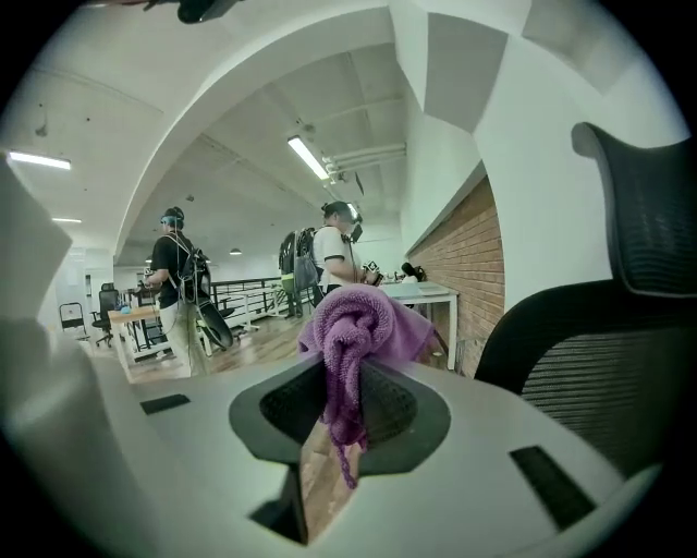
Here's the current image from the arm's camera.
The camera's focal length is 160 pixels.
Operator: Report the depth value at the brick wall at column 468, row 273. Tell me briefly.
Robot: Roughly 1.12 metres.
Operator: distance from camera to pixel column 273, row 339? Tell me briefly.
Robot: Roughly 2.60 metres from the viewpoint.
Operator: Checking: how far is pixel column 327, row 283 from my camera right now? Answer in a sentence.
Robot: It's roughly 1.06 metres from the lens.
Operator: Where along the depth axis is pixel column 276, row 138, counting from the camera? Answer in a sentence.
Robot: That's 2.12 metres.
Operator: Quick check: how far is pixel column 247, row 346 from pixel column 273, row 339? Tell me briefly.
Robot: Around 0.45 metres.
